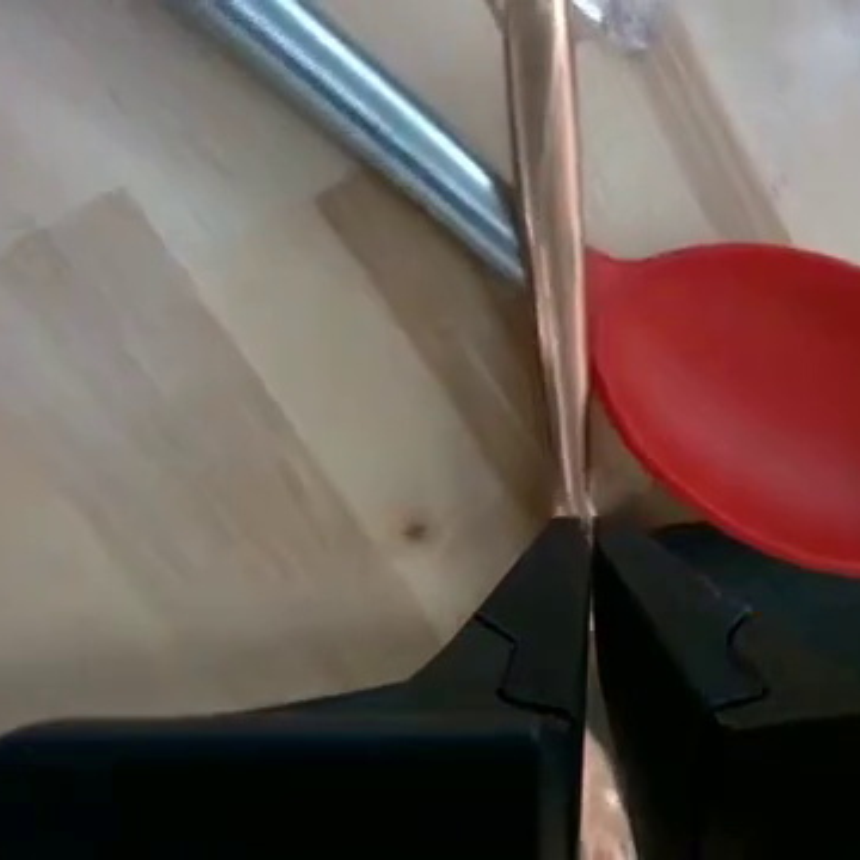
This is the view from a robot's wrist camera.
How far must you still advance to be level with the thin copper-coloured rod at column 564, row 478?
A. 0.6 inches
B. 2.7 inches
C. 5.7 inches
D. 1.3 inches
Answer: B
